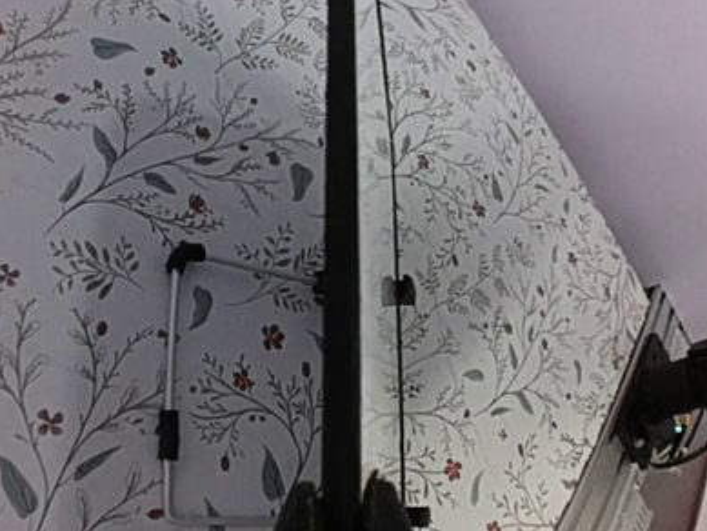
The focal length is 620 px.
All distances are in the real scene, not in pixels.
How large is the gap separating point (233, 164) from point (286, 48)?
0.447 ft

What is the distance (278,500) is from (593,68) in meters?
0.660

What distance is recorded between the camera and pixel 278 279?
390mm

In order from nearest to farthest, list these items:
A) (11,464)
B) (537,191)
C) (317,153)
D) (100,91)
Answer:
(11,464)
(100,91)
(317,153)
(537,191)

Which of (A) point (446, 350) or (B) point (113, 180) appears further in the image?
(A) point (446, 350)

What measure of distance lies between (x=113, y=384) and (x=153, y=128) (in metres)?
0.163

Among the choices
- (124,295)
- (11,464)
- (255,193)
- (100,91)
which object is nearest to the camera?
(11,464)

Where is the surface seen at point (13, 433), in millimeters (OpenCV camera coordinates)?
(-157, 82, 254)

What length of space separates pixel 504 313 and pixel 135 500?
1.175 feet

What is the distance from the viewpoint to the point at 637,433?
60.3 cm

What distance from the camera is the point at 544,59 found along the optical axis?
770 mm

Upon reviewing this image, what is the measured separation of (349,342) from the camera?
98 mm

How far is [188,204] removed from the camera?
36.6cm

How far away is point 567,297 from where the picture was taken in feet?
2.045

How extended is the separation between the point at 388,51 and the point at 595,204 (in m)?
0.363

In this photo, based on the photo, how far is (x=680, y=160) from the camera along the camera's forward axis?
0.716 m

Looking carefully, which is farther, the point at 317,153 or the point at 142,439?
the point at 317,153

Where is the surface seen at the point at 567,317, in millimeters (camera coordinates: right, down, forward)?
(218, 56, 608)

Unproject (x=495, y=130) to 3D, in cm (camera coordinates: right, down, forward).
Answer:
(15.6, -14.7, 65.7)

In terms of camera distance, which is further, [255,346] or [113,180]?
[255,346]

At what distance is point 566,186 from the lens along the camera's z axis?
0.723 m

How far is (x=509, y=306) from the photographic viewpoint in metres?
0.546

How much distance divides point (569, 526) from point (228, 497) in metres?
0.324
